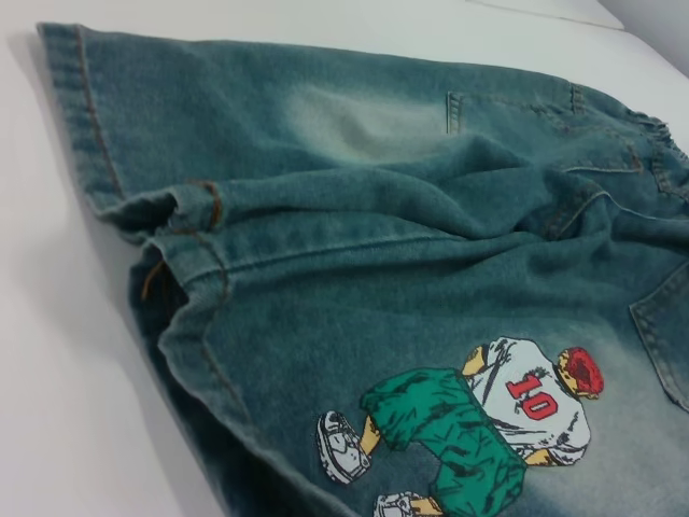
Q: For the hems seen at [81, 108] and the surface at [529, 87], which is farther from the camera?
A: The surface at [529, 87].
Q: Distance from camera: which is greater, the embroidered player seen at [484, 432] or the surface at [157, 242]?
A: The embroidered player seen at [484, 432].
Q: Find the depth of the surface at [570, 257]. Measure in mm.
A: Roughly 344 mm.
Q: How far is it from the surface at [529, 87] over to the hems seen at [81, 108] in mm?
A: Roughly 349 mm.
